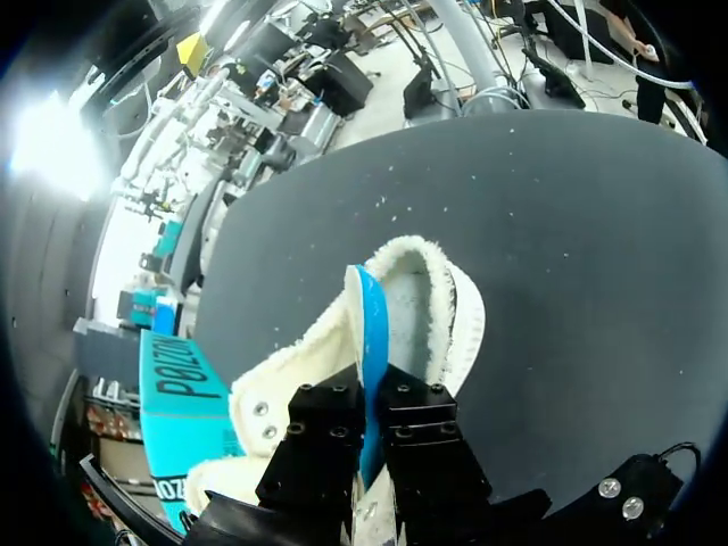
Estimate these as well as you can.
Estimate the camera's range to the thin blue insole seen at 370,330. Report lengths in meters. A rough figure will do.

0.10 m

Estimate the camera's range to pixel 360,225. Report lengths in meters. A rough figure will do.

0.23 m

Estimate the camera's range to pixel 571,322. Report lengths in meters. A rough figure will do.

0.10 m

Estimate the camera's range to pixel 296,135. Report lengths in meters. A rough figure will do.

1.55 m

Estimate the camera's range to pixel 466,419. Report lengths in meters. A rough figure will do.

0.12 m

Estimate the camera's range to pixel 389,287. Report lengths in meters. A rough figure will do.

0.15 m

